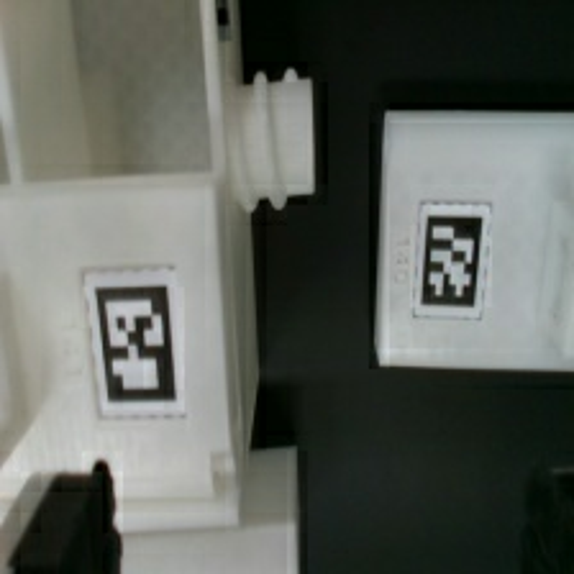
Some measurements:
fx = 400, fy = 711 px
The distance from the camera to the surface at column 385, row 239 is 15 cm.
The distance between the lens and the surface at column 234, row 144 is 12 cm.
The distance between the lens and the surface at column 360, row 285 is 17 cm.
